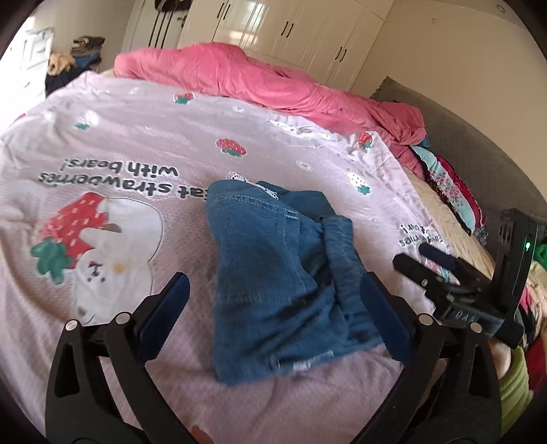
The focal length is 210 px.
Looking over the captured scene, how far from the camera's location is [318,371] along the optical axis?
0.472ft

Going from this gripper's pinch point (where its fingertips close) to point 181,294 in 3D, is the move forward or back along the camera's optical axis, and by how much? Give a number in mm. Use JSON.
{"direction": "back", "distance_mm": 34}

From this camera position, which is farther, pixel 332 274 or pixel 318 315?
pixel 332 274

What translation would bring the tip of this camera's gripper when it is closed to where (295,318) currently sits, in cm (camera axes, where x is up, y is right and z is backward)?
(-3.0, 1.5, 0.7)

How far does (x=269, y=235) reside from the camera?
0.568ft

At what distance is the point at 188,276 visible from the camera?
169 mm

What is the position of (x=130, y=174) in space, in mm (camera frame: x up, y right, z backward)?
(55, -182, -221)

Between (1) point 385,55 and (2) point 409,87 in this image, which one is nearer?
(2) point 409,87

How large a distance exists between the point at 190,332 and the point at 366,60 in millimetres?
3347

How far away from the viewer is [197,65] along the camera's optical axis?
1.756ft

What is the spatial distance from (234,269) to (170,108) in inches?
17.13

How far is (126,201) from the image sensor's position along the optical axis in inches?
7.74

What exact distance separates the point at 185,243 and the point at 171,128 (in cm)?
25.3

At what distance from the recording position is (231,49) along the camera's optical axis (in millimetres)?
1116

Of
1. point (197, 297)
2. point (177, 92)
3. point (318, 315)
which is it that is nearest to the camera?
point (318, 315)

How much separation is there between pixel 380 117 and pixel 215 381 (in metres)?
1.280

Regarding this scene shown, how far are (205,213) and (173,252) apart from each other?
0.065m

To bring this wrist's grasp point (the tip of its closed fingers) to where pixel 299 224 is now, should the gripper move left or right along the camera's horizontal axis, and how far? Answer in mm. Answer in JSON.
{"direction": "right", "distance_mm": 25}

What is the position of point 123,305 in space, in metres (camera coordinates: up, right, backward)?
(-0.069, -0.117, -0.123)

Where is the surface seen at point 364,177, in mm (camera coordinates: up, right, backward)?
(100, 230, -489)

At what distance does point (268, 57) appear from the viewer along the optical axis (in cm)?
203.6

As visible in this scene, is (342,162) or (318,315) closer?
(318,315)

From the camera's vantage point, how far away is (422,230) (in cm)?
44.2

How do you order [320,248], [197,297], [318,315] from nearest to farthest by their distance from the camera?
1. [318,315]
2. [197,297]
3. [320,248]

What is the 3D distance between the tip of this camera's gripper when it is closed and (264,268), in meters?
0.014

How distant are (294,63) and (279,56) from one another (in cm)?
22.6

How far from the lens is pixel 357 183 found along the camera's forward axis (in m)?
0.462
